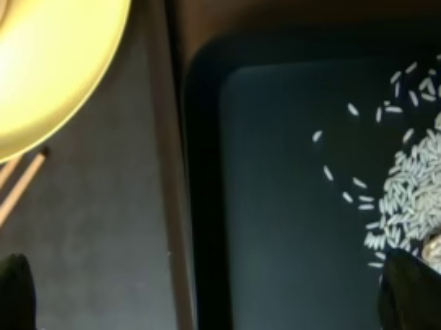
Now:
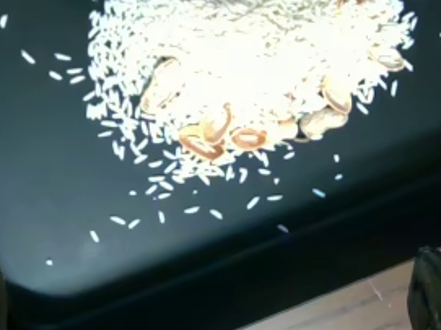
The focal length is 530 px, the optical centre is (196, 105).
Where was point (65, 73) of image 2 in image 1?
[357, 198]
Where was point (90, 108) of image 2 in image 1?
[370, 236]
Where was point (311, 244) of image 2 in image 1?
out of view
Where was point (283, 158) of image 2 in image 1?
out of view
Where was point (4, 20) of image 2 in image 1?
[317, 135]
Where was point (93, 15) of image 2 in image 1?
[399, 155]
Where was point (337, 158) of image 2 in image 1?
out of view
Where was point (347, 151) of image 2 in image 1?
out of view
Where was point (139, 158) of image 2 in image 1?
hidden
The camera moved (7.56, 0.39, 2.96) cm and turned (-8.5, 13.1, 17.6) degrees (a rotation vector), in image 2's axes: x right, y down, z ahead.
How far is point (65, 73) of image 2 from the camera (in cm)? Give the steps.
Same point in image 1: (357, 198)
Lens distortion: small
Corrected for the turn = (357, 198) rotated by (8.5, -13.1, -17.6) degrees = (239, 85)
Parallax in x = 239 - 65 = 174 px
Pixels from centre = 239 - 196 = 43 px
Depth = (focal length * move right - pixels from centre * move ahead) / parallax = (530 * 7.56 - 43 * 2.96) / 174 = (4006.8 - 127.28) / 174 = 3879.52 / 174 = 22.3 cm
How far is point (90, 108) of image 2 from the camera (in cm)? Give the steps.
Same point in image 1: (370, 236)
Lens distortion: small
Corrected for the turn = (370, 236) rotated by (8.5, -13.1, -17.6) degrees = (260, 115)
Parallax in x = 260 - 90 = 170 px
Pixels from centre = 260 - 196 = 64 px
Depth = (focal length * move right - pixels from centre * move ahead) / parallax = (530 * 7.56 - 64 * 2.96) / 170 = (4006.8 - 189.44) / 170 = 3817.36 / 170 = 22.5 cm
